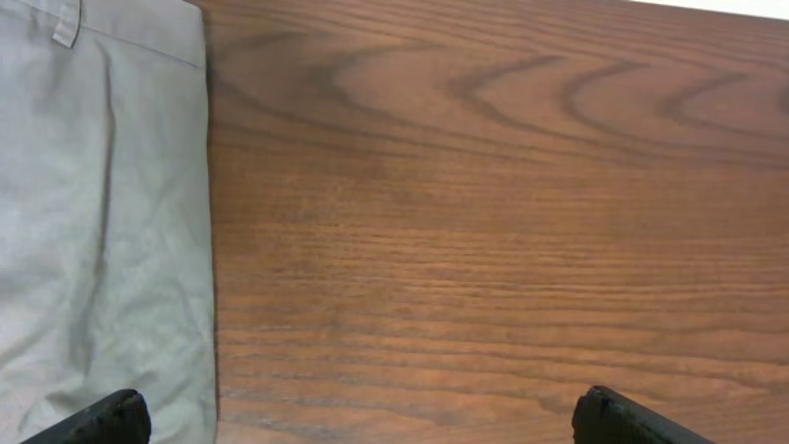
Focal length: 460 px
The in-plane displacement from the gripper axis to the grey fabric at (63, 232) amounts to 163 millimetres left and 26 millimetres down.
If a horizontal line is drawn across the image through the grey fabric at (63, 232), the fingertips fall below it.
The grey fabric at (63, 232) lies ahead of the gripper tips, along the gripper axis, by 153 millimetres.
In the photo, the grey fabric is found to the left of the gripper.
